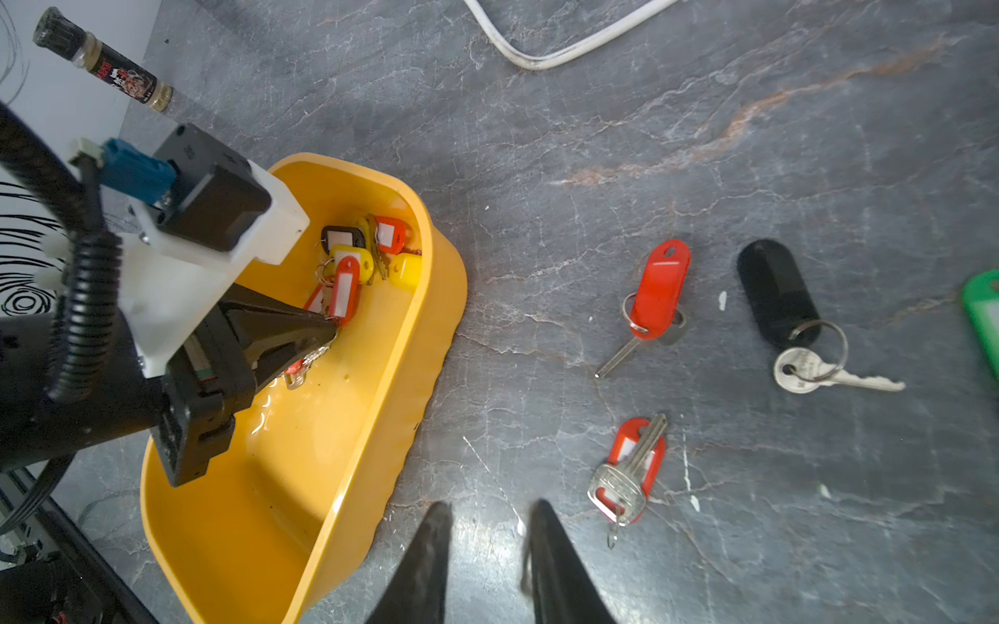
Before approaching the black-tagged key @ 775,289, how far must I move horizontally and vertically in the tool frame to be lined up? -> 0.128 m to the right; 0.025 m up
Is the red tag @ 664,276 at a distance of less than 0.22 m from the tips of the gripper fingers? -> Yes
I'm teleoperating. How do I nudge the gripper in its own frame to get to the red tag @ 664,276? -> 0.084 m to the right; 0.025 m up; 0.099 m forward
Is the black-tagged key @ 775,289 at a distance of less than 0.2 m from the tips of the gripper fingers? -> Yes
